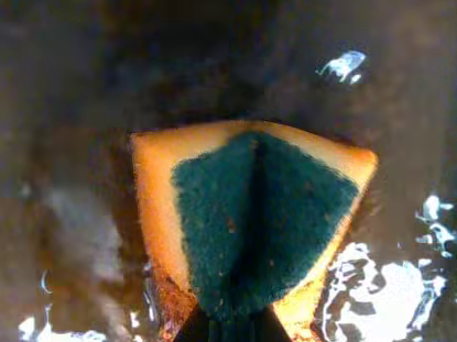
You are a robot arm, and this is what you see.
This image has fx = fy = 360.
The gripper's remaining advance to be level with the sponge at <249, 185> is 0.2 inches.
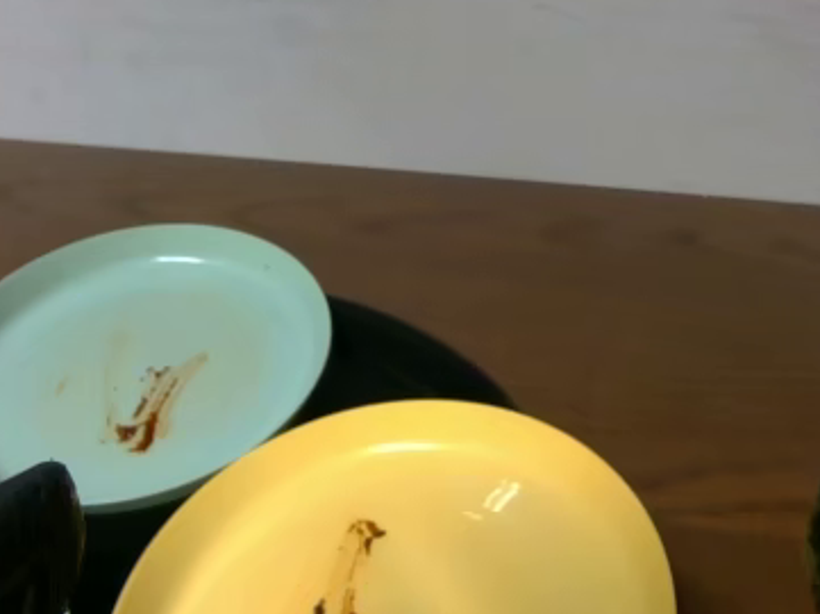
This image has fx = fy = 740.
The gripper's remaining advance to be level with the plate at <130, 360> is 9.1 inches.
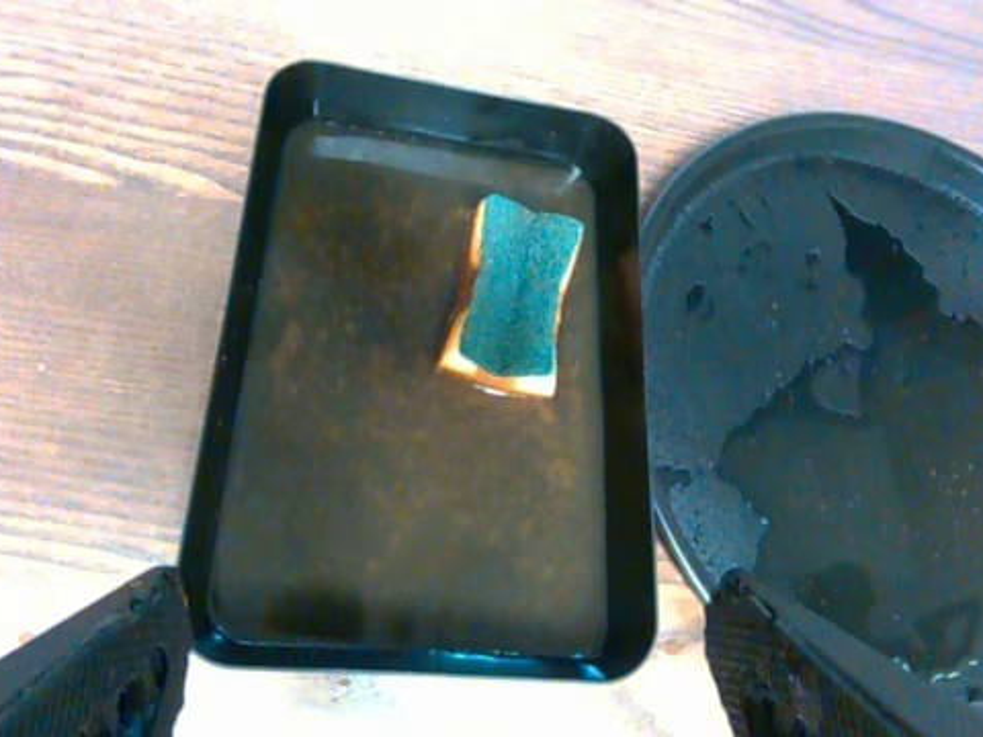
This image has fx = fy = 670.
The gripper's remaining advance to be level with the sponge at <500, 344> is 8.3 inches.
